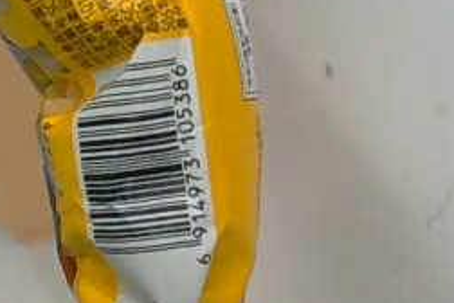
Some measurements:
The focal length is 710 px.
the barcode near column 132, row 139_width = 1.7 centimetres.
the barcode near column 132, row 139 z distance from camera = 10.9 centimetres.
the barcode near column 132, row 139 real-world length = 2.9 centimetres.
